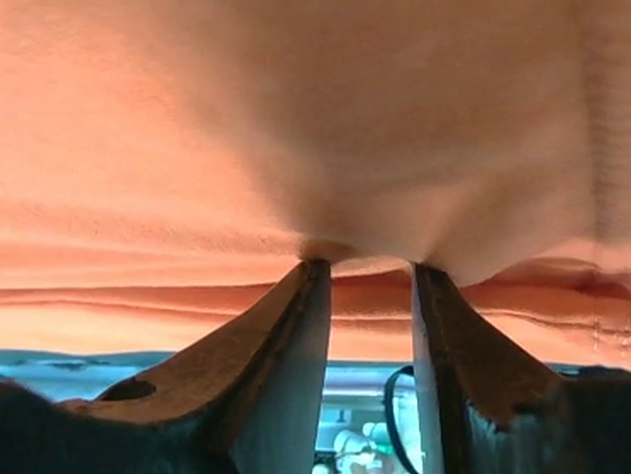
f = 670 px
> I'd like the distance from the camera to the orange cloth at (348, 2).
5.9 centimetres
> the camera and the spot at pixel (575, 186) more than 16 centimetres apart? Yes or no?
no
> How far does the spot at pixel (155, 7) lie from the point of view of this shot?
6.3 centimetres
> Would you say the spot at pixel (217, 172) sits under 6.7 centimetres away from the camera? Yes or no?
no
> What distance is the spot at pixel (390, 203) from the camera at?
11.0 centimetres
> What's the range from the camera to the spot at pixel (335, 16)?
6.2 centimetres
